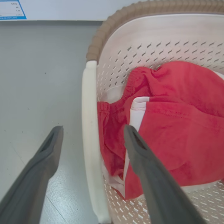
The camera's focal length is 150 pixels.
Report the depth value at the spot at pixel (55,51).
~281mm.

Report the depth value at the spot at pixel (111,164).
~206mm.

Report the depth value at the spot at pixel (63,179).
~240mm.

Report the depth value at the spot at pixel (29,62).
~267mm.

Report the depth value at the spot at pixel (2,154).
~229mm.

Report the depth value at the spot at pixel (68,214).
~230mm.

